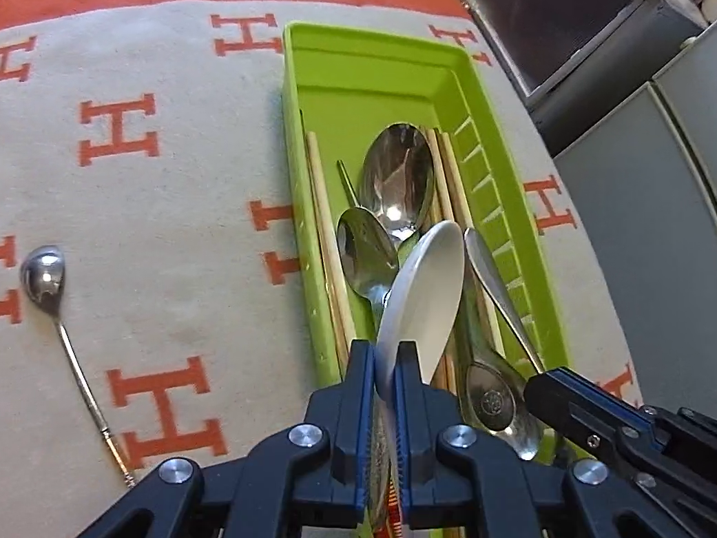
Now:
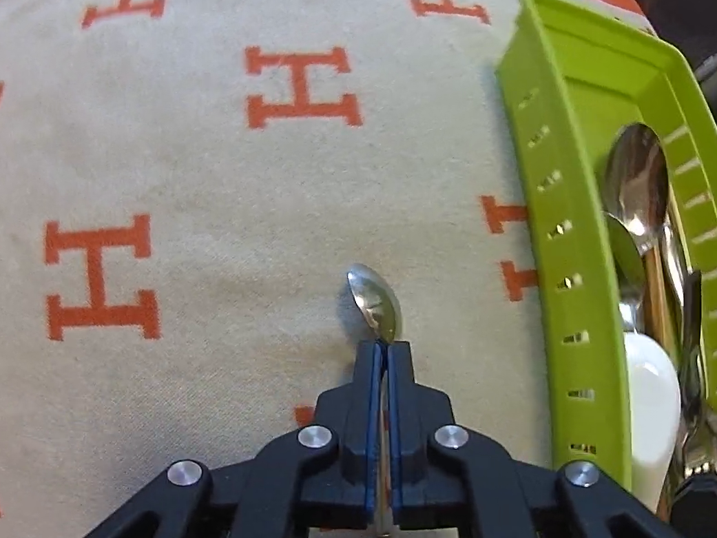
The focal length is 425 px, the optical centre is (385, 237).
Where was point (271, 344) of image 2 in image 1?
[91, 322]
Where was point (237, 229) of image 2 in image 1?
[70, 241]
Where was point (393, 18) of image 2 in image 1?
[198, 61]
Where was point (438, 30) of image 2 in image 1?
[234, 66]
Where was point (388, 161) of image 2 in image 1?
[176, 181]
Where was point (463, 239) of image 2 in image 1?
[233, 237]
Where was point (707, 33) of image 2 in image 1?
[577, 27]
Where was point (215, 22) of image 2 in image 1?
[63, 82]
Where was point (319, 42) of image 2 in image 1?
[136, 91]
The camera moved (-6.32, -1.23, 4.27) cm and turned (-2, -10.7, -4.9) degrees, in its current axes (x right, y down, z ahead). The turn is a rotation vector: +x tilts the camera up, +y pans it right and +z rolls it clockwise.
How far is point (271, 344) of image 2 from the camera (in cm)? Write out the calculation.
In image 1: (91, 322)
Lens distortion: too large to triangulate
Depth ≈ 12.8 cm
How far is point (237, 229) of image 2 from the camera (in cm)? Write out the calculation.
In image 1: (70, 241)
Lens distortion: too large to triangulate
Depth ≈ 13.7 cm
